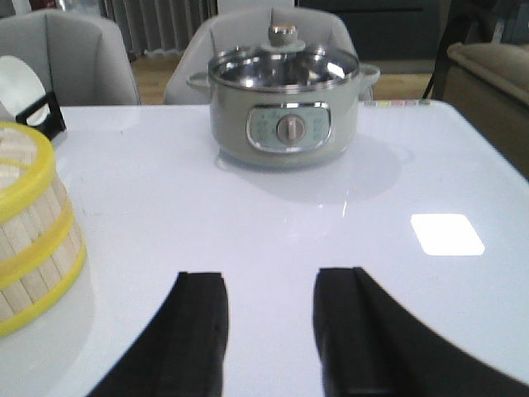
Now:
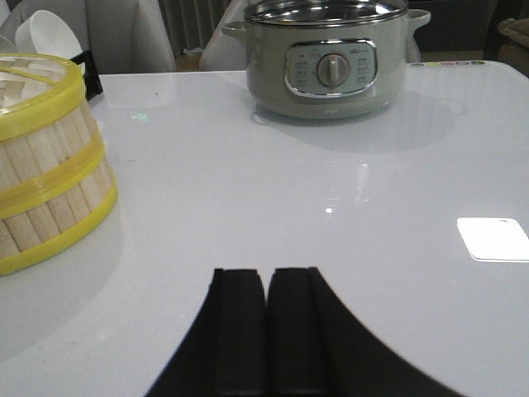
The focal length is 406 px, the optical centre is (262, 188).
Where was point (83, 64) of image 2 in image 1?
[45, 105]
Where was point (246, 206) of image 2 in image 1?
[211, 267]
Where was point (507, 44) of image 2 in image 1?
[454, 66]
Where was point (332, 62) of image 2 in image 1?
[290, 123]
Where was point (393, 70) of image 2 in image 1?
[345, 127]
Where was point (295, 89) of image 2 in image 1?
[256, 144]
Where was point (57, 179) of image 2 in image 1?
[30, 257]
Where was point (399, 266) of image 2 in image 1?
hidden
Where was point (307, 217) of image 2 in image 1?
[267, 280]
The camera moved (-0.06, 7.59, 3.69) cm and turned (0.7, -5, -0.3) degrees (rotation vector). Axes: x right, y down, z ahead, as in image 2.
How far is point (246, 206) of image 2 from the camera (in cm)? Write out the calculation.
In image 1: (211, 267)
Lens distortion: small
Without the rotation = (211, 267) rotated by (-0.7, 5, 0.3) degrees = (246, 271)
Disparity in y = 271 - 206 = 65 px
Pixels from centre = 271 - 188 = 83 px
Depth = (focal length * move down - pixels from centre * move ahead) / disparity = (406 * 7.59 - 83 * 3.69) / 65 = (3081.54 - 306.27) / 65 = 2775.27 / 65 = 42.7 cm
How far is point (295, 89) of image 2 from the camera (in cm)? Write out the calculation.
In image 1: (256, 144)
Lens distortion: small
Without the rotation = (256, 144) rotated by (-0.7, 5, 0.3) degrees = (292, 149)
Disparity in y = 149 - 89 = 60 px
Pixels from centre = 149 - 188 = -39 px
Depth = (focal length * move down - pixels from centre * move ahead) / disparity = (406 * 7.59 - (-39) * 3.69) / 60 = (3081.54 - (-143.91)) / 60 = 3225.45 / 60 = 53.8 cm
